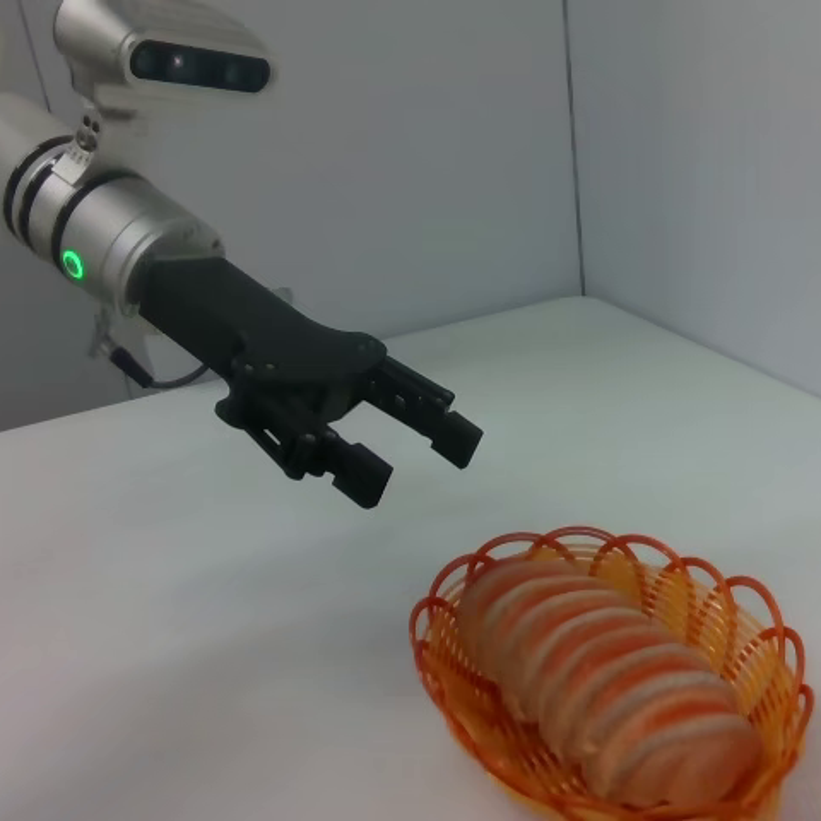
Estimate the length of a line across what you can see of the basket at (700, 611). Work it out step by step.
Actual span ≈ 13.7 cm
Opposite edges: (419, 673), (803, 673)
Apparent span = 803 - 419 = 384 px
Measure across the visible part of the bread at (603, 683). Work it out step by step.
Actual span ≈ 5.9 cm
Opposite edges: (548, 741), (659, 625)
Apparent span = sqrt((659 - 548)^2 + (741 - 625)^2) = 161 px
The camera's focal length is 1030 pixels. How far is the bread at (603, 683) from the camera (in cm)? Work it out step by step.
Depth = focal length * actual span / apparent span = 1030 * 5.9 / 161 = 37.7 cm
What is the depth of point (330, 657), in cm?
47.9
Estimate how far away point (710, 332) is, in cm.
78.9
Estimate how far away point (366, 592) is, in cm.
52.7
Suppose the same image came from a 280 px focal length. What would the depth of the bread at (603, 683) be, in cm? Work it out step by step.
Depth = focal length * actual span / apparent span = 280 * 5.9 / 161 = 10.3 cm
